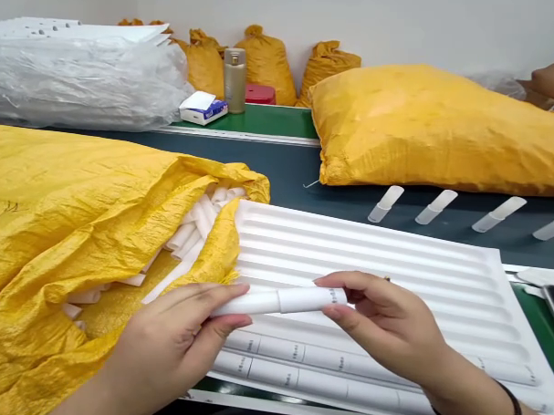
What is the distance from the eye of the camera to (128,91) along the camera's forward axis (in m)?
0.61

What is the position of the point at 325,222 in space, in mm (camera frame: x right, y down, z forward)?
(80, 32, 490)

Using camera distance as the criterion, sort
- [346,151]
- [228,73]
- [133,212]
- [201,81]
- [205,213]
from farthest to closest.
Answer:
1. [201,81]
2. [228,73]
3. [346,151]
4. [205,213]
5. [133,212]

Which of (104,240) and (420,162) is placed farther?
(420,162)

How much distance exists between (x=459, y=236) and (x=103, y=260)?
61.2cm

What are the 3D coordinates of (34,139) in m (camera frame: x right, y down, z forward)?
(-0.443, -0.165, 0.485)

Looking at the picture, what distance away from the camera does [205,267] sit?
0.34 m

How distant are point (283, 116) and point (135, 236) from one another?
2.567ft

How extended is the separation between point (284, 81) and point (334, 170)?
187.4cm

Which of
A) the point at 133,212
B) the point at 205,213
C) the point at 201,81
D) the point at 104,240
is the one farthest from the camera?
the point at 201,81

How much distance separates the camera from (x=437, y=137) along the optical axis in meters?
0.54

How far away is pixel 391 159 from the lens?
560 mm

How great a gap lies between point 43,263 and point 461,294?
1.826 feet

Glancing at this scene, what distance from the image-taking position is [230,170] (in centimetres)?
45.7

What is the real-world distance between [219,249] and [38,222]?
240mm

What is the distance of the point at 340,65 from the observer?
193.0 cm

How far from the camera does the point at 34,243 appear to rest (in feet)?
1.14

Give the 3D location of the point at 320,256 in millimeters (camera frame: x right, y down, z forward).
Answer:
(67, 102, 462)

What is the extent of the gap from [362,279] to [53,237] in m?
0.39

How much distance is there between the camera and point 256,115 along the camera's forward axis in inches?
36.86

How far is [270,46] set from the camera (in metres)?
1.90

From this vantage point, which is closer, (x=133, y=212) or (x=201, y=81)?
(x=133, y=212)
